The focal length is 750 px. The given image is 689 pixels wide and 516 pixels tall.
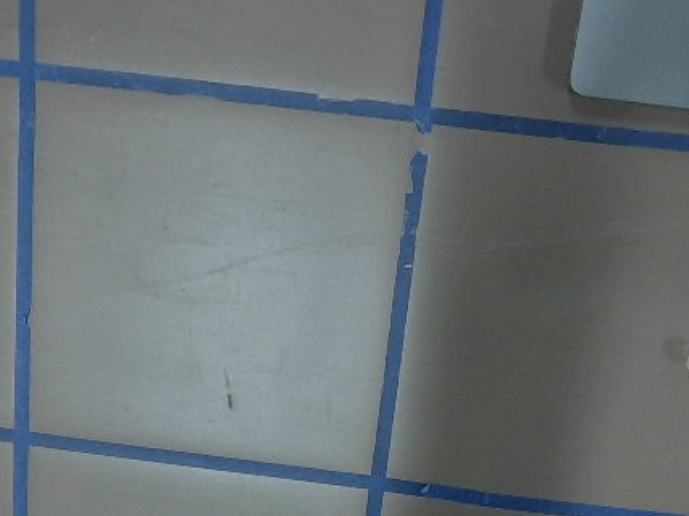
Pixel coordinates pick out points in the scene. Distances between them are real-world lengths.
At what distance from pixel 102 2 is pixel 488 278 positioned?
0.924 feet

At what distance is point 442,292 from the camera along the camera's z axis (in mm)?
462

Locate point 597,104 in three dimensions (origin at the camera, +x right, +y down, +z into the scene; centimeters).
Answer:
(14.7, -8.9, 43.4)

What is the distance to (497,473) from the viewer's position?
0.478 meters

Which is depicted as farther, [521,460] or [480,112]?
[521,460]

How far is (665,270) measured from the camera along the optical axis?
44.6cm

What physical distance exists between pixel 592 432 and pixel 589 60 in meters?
0.229

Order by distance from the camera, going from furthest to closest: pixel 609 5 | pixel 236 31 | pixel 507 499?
pixel 507 499, pixel 236 31, pixel 609 5

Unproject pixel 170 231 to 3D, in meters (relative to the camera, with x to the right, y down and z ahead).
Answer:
(-0.109, -0.016, 0.472)

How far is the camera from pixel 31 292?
48.8 centimetres

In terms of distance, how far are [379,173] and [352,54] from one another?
2.78 inches

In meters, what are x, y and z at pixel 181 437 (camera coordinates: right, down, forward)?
(-0.108, 0.120, 0.495)

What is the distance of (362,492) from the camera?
490 mm

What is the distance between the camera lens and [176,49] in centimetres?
45.2

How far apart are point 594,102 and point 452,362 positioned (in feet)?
0.582

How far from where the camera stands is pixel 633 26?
0.419m

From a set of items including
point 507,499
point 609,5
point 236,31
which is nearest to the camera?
point 609,5

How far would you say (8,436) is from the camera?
0.507 metres

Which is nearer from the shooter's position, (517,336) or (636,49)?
(636,49)

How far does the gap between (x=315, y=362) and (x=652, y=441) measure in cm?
22.1

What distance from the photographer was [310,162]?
0.456m

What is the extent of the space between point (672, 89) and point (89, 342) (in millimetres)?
388

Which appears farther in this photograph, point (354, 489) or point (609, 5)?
point (354, 489)
